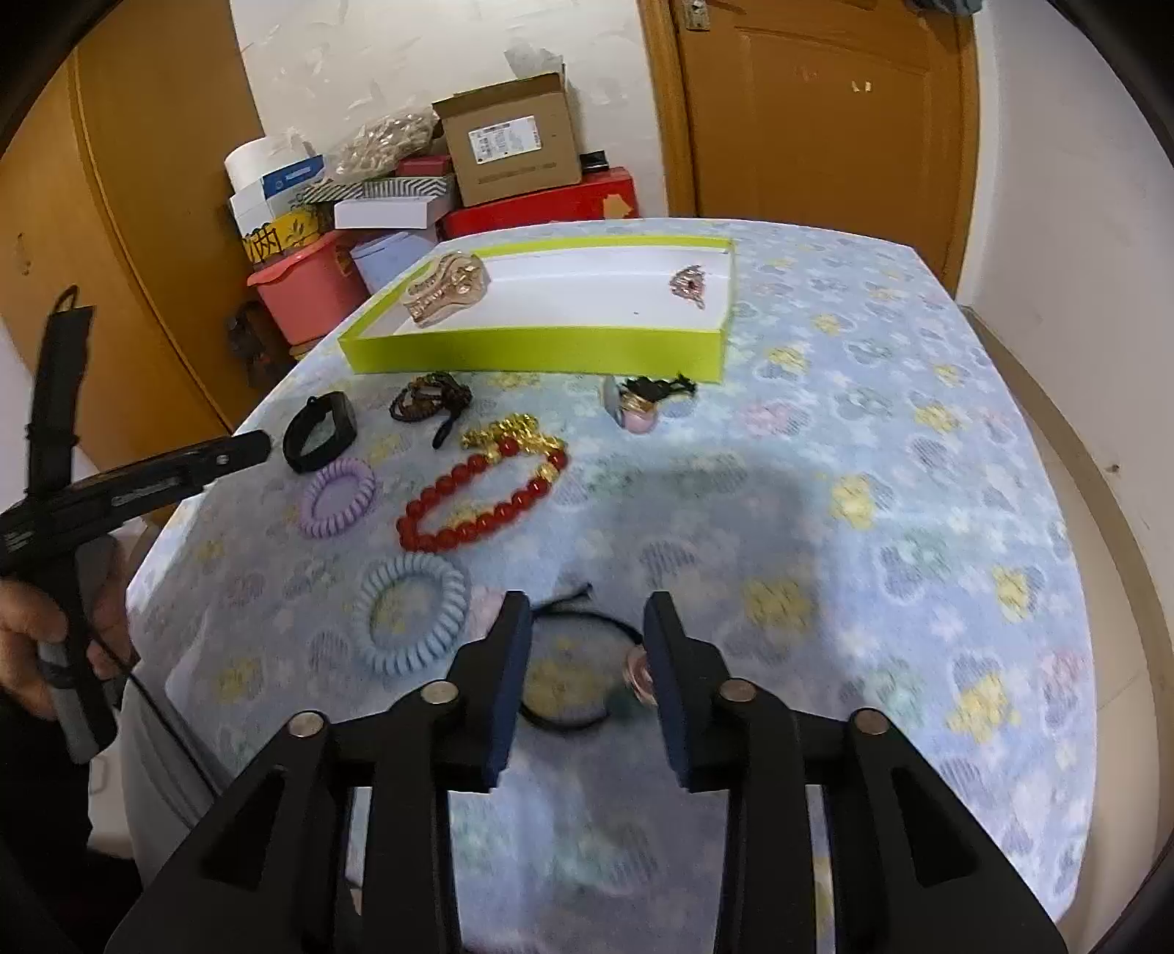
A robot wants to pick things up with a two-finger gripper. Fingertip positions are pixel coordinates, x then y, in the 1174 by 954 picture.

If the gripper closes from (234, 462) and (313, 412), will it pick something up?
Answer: No

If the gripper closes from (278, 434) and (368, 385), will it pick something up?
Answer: No

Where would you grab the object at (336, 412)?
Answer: [[277, 470], [366, 398]]

